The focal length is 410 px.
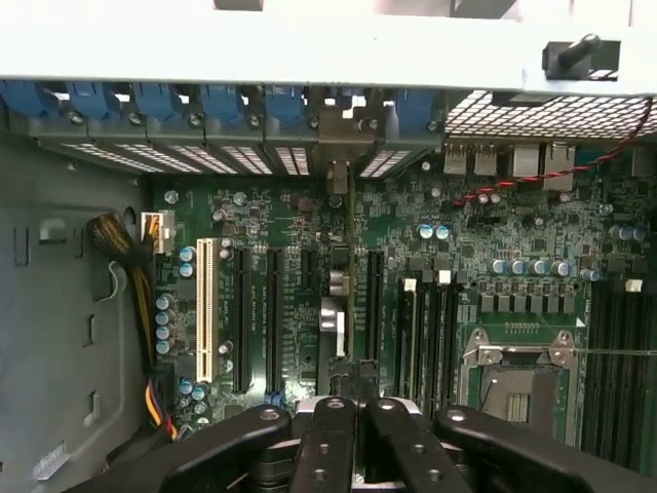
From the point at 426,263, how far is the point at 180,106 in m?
0.170

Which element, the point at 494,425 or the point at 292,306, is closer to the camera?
the point at 494,425

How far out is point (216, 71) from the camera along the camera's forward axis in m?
0.096

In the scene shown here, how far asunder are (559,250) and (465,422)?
0.195m

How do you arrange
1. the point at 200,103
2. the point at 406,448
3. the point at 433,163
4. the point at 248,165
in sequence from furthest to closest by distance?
the point at 433,163, the point at 248,165, the point at 200,103, the point at 406,448

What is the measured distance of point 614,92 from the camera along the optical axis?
0.101m

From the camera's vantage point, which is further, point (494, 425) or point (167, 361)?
point (167, 361)

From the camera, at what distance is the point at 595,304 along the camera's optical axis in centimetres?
25.0

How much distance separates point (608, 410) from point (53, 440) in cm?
31.0

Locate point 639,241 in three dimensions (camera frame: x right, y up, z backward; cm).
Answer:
(19.6, 0.6, -25.2)

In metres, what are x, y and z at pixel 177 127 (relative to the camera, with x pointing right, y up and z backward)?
(-0.051, 0.042, -0.137)

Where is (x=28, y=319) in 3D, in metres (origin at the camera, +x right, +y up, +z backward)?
(-0.112, -0.026, -0.150)

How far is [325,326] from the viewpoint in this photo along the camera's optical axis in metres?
0.185

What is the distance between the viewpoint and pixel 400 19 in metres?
0.096

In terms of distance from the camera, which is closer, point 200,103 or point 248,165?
point 200,103

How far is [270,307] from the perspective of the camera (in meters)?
0.249

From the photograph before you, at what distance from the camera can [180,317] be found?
249 mm

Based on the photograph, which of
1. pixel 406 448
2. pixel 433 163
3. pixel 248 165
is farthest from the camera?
pixel 433 163

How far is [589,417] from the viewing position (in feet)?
0.847

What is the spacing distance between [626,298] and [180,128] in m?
0.274

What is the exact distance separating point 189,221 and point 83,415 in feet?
0.381

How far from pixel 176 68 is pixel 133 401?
8.19 inches

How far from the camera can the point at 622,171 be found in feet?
0.783
